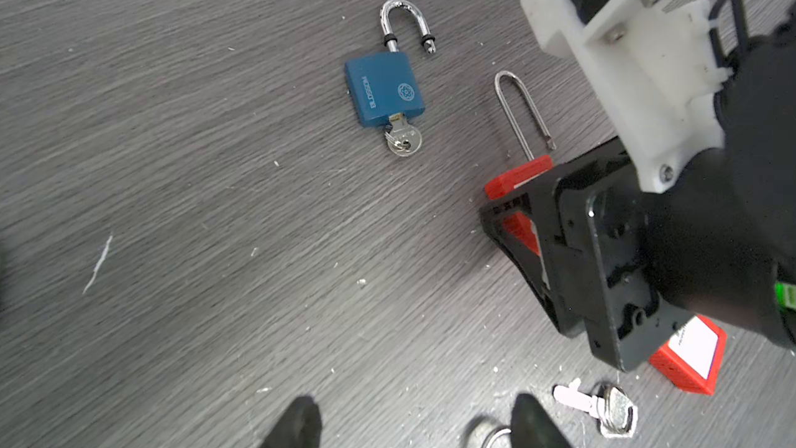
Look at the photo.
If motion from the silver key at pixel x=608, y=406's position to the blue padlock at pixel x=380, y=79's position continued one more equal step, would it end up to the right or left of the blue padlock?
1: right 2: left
2
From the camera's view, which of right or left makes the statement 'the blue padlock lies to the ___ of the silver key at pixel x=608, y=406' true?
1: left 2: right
1
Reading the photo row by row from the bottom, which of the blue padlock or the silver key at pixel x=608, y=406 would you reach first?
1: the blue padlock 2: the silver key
2
